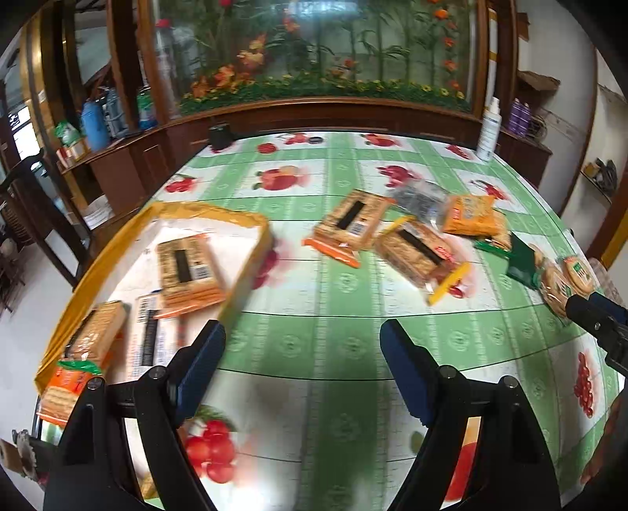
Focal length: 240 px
<question>At what distance from the camera does the point at x=321, y=318 appear? I need it in centimetres.</question>
<answer>20.6</answer>
<question>Could you tell me how far apart the point at x=321, y=318 and the point at x=142, y=300 really are? I need it in centimetres.</question>
<answer>17.7</answer>
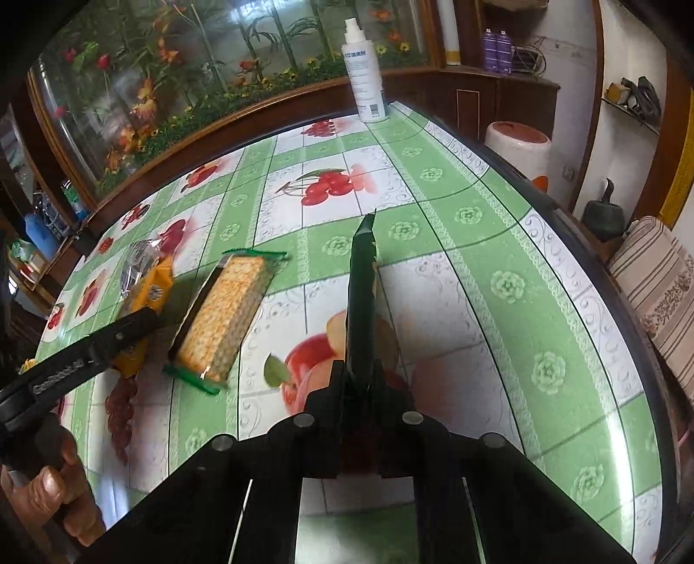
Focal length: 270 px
<question>At what distance from the camera does the point at x=465, y=302 appear? I need it in centimetres.</question>
<answer>14.1</answer>
<question>Could you tell me how far apart the point at x=369, y=175 and the point at x=564, y=184 really are? I need it in centimetres.</question>
<answer>137.8</answer>
